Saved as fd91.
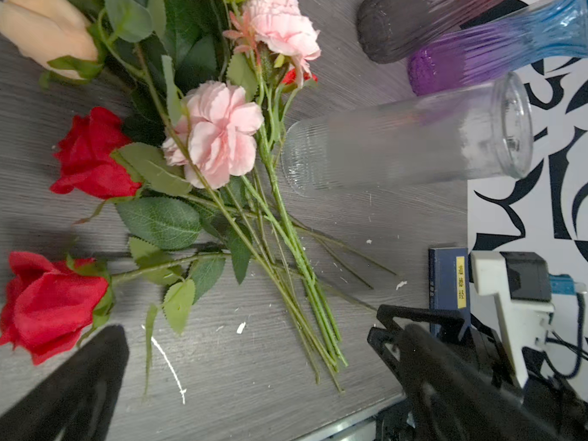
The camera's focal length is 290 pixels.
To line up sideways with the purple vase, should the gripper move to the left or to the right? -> right
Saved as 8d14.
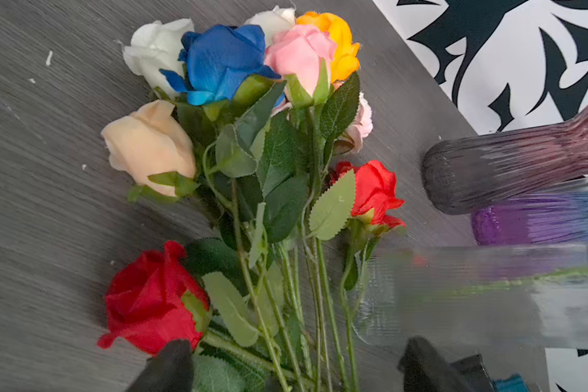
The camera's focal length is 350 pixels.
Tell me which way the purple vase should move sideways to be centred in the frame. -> left
